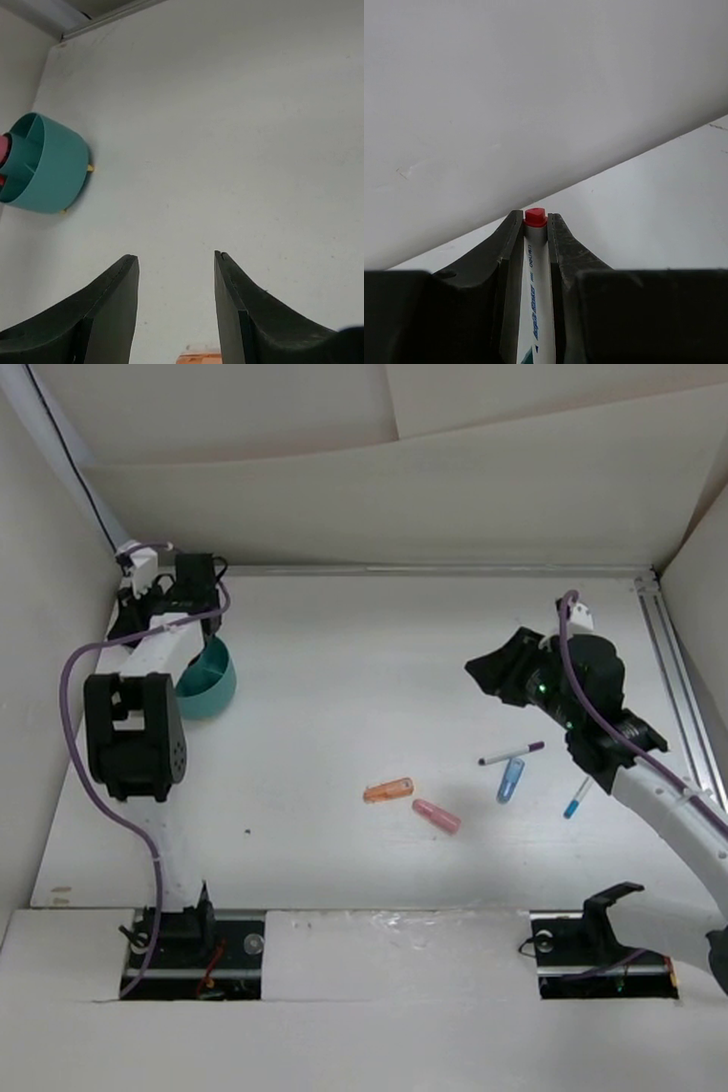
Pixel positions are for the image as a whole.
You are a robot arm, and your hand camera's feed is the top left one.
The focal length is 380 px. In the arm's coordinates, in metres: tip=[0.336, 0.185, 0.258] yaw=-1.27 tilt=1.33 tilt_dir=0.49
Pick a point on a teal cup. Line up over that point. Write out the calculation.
Teal cup: pixel (54, 177)
Going straight down, the gripper lands at: (352, 316)
Offset right in the image: about -0.354 m
Offset up in the image: about 0.216 m
Image right, in the arm's axes = (cos(yaw), sin(yaw)) = (cos(-1.27), sin(-1.27)) = (0.296, -0.955)
Image up, in the arm's axes = (-sin(yaw), cos(yaw)) = (0.955, 0.296)
Move = offset right * image right + offset up * image up = -0.354 * (0.296, -0.955) + 0.216 * (0.955, 0.296) = (0.101, 0.402) m
New position = tip + move = (0.336, 0.185) + (0.101, 0.402) = (0.437, 0.587) m
Length of the move = sqrt(0.101^2 + 0.402^2) = 0.414 m
Already lined up (within 0.02 m)? 0.414 >= 0.02, so no
